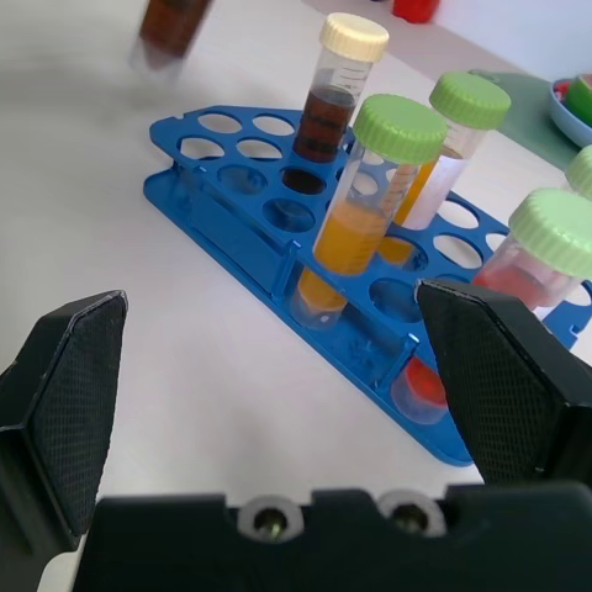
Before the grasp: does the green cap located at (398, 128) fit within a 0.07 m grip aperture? Yes
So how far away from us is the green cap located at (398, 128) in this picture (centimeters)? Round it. Around 18 cm
